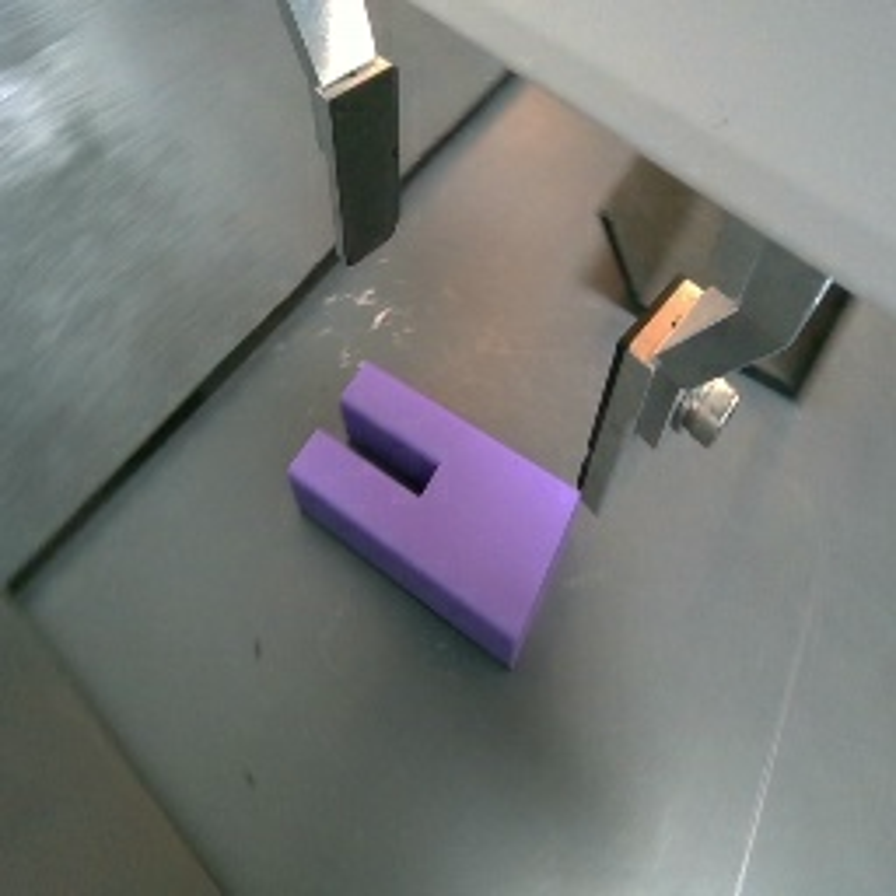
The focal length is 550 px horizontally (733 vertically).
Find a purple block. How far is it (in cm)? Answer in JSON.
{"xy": [470, 526], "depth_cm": 19.8}
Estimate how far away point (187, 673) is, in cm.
19.7
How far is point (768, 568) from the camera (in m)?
0.208
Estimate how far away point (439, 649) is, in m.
0.199
